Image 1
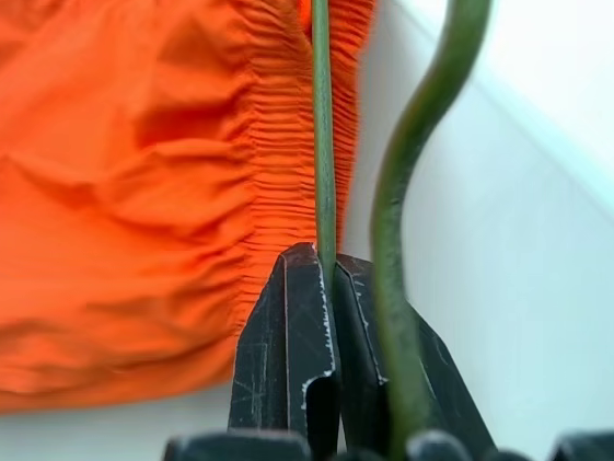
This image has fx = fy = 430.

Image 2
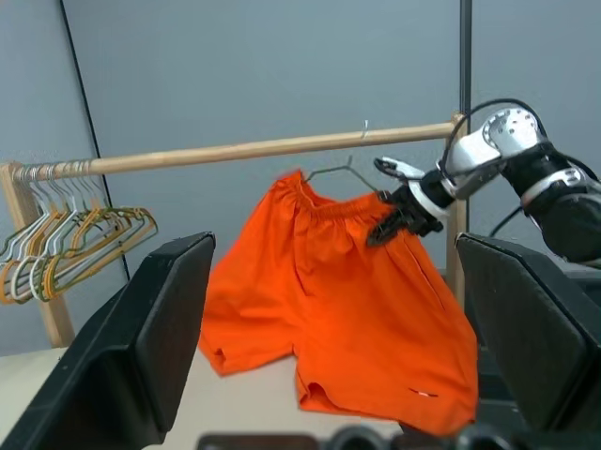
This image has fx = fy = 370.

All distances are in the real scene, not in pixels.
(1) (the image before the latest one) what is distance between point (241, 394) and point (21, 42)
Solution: Just about 211 mm.
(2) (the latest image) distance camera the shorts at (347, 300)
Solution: That's 592 mm.
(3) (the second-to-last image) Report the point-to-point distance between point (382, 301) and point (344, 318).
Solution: Approximately 7 mm.
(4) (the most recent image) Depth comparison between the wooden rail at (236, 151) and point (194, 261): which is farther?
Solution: My answer is the wooden rail at (236, 151).
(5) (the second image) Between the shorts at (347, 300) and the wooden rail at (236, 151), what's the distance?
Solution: Roughly 331 mm in a straight line.
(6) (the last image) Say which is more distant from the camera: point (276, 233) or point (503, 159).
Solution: Farther: point (276, 233)
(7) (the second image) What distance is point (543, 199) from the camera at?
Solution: 380 mm.
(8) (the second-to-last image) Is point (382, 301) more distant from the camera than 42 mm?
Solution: Yes.
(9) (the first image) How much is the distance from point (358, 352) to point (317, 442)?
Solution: roughly 14 mm
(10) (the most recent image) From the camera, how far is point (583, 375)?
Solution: Point (583, 375) sits about 62 mm away.
